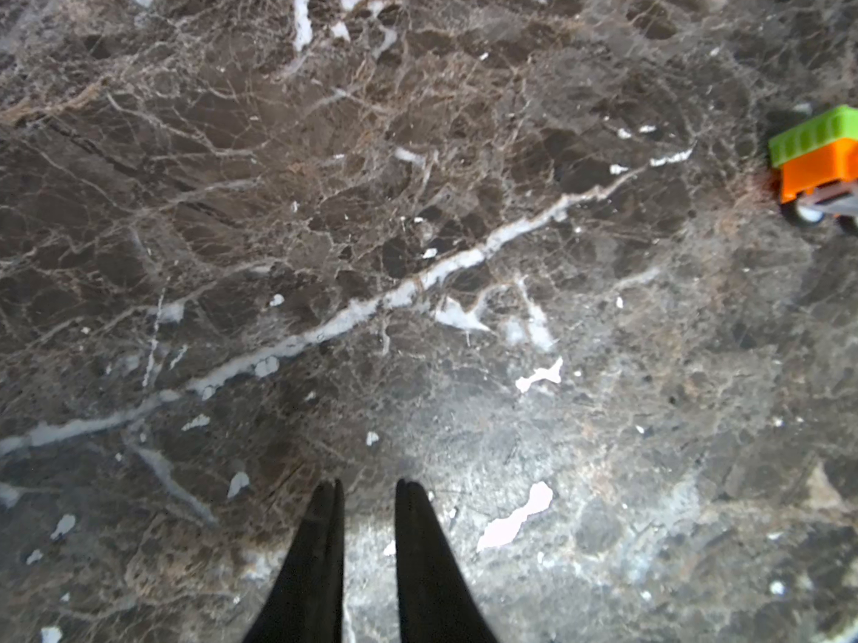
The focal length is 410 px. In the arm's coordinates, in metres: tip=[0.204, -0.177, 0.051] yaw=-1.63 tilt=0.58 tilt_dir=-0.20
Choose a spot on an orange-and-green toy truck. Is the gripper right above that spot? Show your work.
Orange-and-green toy truck: pixel (851, 144)
Spot straight below the gripper: (358, 444)
Gap right in the picture ~ 0.158 m
Gap up in the picture ~ 0.091 m
Picture right, in the arm's axes = (cos(yaw), sin(yaw)) = (cos(-1.63), sin(-1.63)) = (-0.059, -0.998)
Picture up, in the arm's axes = (-sin(yaw), cos(yaw)) = (0.998, -0.059)
Move = gap right * picture right + gap up * picture up = 0.158 * (-0.059, -0.998) + 0.091 * (0.998, -0.059) = (0.081, -0.163) m
Goal = tip + move = (0.204, -0.177) + (0.081, -0.163) = (0.285, -0.340) m
Length of the move = sqrt(0.081**2 + (-0.163)**2) = 0.182 m
Lined up (within 0.02 m)? 0.182 >= 0.02, so no
